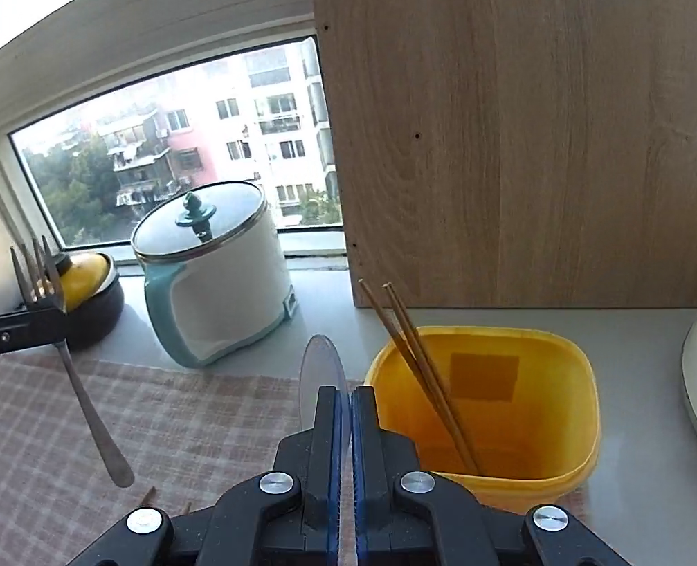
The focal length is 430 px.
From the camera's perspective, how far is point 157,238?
439 millimetres

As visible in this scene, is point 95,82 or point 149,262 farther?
point 95,82

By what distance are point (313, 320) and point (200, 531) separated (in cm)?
45.2

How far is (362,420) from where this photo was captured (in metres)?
0.106

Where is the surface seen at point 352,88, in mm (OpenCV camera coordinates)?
(4, -194, 396)

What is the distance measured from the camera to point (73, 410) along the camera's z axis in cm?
44.3

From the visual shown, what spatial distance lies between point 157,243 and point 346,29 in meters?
0.299

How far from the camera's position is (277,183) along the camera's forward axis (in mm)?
609

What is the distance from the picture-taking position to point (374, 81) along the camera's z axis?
1.272ft

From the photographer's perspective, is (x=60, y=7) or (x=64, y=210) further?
(x=64, y=210)

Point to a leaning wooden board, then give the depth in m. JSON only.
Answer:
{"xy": [548, 126], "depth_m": 0.370}

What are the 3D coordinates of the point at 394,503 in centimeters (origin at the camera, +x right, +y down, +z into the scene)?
(0.9, 4.4, 7.7)

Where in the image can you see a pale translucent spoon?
(321, 369)

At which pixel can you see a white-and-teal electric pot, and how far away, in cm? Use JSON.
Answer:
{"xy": [216, 279], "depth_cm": 42.9}

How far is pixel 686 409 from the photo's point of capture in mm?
321

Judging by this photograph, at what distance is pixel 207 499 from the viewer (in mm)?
342

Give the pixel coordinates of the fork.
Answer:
(39, 272)

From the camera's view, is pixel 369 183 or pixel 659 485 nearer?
pixel 659 485

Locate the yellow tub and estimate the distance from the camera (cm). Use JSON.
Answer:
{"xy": [493, 417], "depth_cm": 31.8}

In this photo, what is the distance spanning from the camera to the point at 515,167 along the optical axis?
15.74 inches

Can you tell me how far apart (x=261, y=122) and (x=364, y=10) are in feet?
0.809

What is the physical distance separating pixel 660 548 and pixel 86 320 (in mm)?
708
